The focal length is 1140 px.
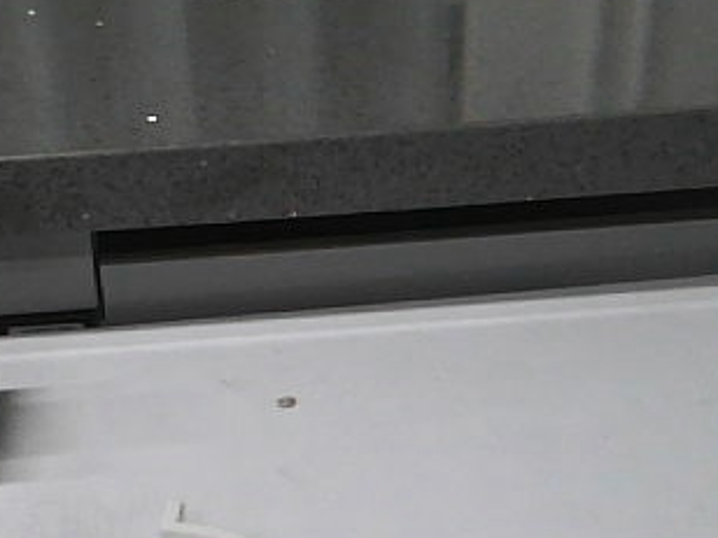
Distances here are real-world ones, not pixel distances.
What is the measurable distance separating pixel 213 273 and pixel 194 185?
2.07 inches

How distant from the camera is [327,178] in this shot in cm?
55.2

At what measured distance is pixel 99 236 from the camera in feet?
1.860

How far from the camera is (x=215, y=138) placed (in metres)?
0.545

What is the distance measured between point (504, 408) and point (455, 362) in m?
0.046

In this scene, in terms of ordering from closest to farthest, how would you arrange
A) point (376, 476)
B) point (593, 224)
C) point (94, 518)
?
point (94, 518) → point (376, 476) → point (593, 224)

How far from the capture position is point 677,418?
49.9 cm

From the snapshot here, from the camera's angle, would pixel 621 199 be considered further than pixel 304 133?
Yes

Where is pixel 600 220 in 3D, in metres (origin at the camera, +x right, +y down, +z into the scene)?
(0.120, -0.024, 0.605)

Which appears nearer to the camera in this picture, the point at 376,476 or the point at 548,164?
the point at 376,476

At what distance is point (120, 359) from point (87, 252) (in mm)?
56

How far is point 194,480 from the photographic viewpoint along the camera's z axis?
45.2 centimetres

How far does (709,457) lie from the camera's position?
0.472 meters

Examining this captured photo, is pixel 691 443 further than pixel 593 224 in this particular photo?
No

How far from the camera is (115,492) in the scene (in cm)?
44.4

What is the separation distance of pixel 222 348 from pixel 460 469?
0.484ft

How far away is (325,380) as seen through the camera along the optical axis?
52.7 cm

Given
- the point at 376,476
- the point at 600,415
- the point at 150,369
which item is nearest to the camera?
the point at 376,476

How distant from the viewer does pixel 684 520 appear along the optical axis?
0.434 metres

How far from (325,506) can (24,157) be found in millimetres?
221

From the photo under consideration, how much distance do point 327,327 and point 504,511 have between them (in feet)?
0.553

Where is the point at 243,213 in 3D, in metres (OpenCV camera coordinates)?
(-0.055, -0.027, 0.552)

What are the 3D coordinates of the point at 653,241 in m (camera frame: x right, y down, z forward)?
(0.148, -0.013, 0.610)
